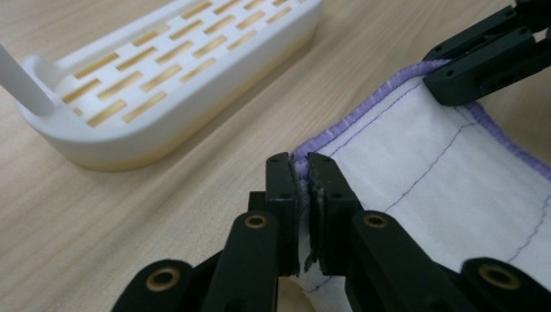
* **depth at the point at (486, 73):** 10.8cm
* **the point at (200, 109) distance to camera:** 12.4cm
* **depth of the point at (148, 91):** 12.8cm
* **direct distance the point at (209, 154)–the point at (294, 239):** 6.7cm
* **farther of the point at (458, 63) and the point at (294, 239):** the point at (458, 63)
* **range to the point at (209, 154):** 12.9cm
